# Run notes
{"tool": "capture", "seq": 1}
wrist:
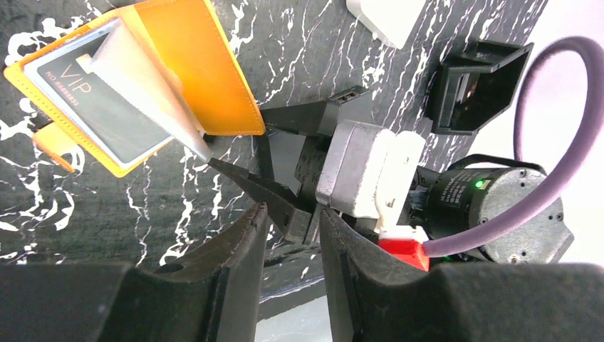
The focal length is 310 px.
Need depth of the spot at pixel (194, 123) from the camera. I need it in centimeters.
25.0
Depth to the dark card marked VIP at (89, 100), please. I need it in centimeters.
21.6
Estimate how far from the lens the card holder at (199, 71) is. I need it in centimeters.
21.2
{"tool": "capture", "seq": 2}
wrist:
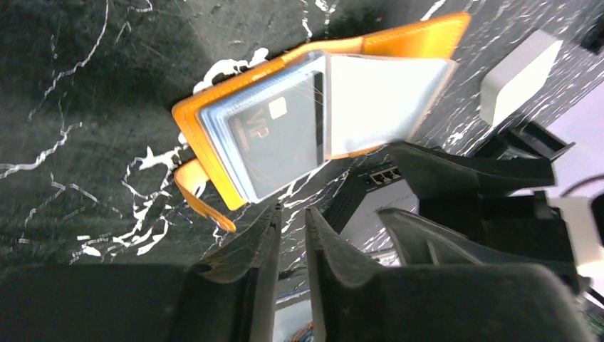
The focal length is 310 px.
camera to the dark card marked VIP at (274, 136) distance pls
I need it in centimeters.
17.1
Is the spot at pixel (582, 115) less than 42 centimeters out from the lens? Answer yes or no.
No
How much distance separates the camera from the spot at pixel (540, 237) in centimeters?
21.2
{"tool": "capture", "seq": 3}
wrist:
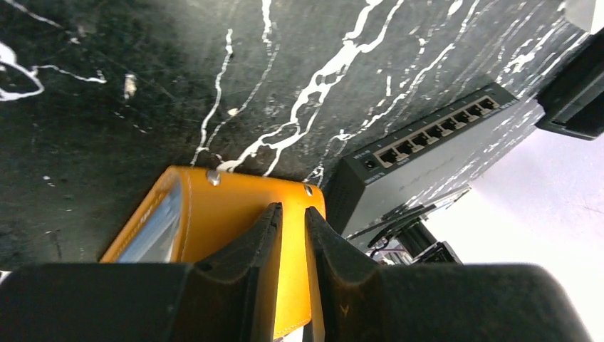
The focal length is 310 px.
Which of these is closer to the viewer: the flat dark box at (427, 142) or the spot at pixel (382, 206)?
flat dark box at (427, 142)
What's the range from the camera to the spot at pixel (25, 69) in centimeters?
6.7
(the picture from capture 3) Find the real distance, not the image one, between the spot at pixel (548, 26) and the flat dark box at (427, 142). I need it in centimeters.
12.6
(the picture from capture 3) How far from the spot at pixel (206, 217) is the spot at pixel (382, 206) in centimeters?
17.6
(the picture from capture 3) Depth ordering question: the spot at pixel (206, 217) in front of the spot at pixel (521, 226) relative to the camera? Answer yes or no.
Yes
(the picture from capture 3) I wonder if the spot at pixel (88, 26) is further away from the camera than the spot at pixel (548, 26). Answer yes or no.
No
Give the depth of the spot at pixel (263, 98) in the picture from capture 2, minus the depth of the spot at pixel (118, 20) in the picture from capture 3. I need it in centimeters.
7.6
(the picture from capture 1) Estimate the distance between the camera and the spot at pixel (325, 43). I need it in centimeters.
33.3
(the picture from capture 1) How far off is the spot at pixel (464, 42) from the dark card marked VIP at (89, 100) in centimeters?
55.6
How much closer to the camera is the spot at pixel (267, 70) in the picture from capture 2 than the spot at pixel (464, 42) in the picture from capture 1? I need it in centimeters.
37.4
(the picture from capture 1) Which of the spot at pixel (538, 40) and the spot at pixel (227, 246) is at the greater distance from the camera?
spot at pixel (538, 40)
